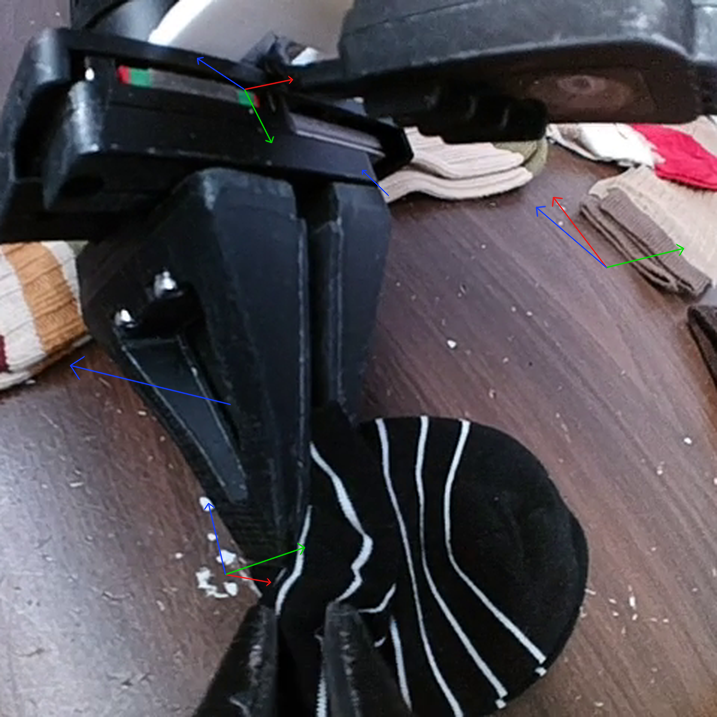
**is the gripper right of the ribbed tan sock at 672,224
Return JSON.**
{"value": false}

